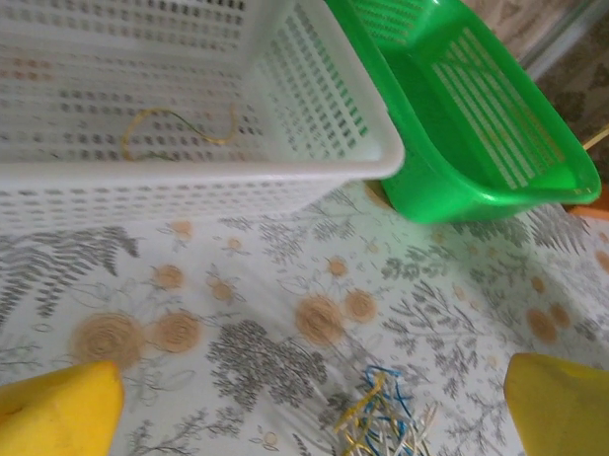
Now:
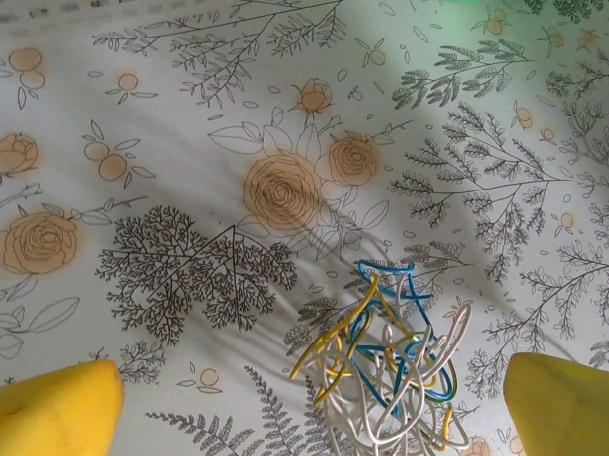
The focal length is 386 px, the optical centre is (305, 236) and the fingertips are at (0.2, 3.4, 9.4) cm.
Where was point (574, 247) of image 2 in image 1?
[498, 379]
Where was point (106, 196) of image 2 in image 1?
[217, 309]
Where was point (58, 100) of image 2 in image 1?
[196, 249]
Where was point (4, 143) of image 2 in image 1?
[164, 270]
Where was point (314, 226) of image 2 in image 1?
[337, 344]
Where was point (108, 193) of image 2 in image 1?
[218, 308]
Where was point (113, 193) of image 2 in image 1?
[221, 308]
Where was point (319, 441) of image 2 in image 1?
out of view
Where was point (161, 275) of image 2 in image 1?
[245, 363]
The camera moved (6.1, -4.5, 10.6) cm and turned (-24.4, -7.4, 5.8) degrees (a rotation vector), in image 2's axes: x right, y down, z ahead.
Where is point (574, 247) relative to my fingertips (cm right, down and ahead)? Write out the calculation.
Same point in image 1: (498, 379)
Lens distortion: small
With the camera's turn undone = (498, 379) rotated by (24.4, 7.4, -5.8) degrees = (558, 190)
Parallax in y = 190 - 247 = -57 px
Pixels from centre = 190 - 236 = -46 px
Depth = (focal length * move down - pixels from centre * move ahead) / parallax = (386 * (-4.5) - (-46) * 10.6) / (-57) = (-1737 - (-487.6)) / (-57) = -1249.4 / (-57) = 21.9 cm
Right of the camera: about 15.5 cm
Down from the camera: about 0.6 cm
Offset = (right, down, depth) - fingertips = (15.5, 0.6, 21.9) - (0.2, 3.4, 9.4) = (15.3, -2.8, 12.5) cm
Between the fingers? no
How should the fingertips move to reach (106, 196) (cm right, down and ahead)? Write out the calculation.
Same point in image 1: (217, 309)
Lens distortion: small
With the camera's turn undone = (217, 309) rotated by (24.4, 7.4, -5.8) degrees = (268, 148)
Parallax in x = 268 - 106 = 162 px
Pixels from centre = 268 - 305 = -37 px
Depth = (focal length * move right - pixels from centre * move ahead) / parallax = (386 * 6.1 - (-37) * 10.6) / 162 = (2354.6 - (-392.2)) / 162 = 2746.8 / 162 = 17.0 cm
Right of the camera = (x - centre x) * depth / focal length = (106 - 305) * 17.0 / 386 = -8.8 cm
Down from the camera = (y - centre y) * depth / focal length = (196 - 236) * 17.0 / 386 = -1.8 cm
Offset = (right, down, depth) - fingertips = (-8.8, -1.8, 17.0) - (0.2, 3.4, 9.4) = (-9.0, -5.2, 7.6) cm
Between the fingers? no
